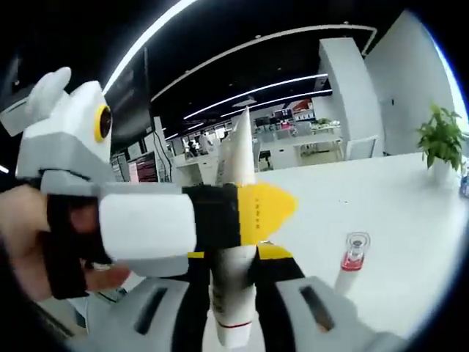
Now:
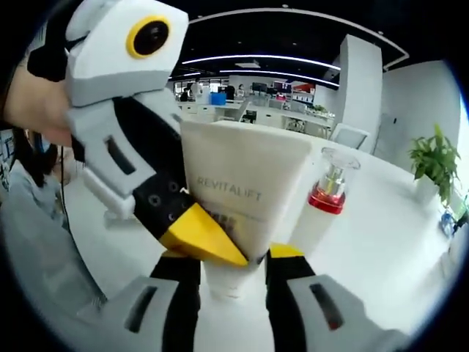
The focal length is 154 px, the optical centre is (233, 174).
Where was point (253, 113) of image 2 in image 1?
[267, 152]
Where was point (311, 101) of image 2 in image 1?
[312, 116]
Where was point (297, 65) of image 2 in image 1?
[288, 87]
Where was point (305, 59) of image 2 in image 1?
[293, 79]
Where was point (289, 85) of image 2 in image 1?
[288, 110]
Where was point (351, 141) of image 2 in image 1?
[364, 151]
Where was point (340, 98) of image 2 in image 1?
[337, 103]
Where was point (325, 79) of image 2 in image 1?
[317, 89]
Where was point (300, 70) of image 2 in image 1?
[292, 91]
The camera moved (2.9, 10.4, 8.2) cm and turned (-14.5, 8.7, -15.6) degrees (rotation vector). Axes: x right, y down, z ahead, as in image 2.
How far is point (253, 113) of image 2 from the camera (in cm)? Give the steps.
Same point in image 1: (267, 152)
Lens distortion: too large to triangulate
Estimated depth: about 242.4 cm
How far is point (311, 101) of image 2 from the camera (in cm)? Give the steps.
Same point in image 1: (312, 116)
Lens distortion: too large to triangulate
Estimated depth: about 477.5 cm
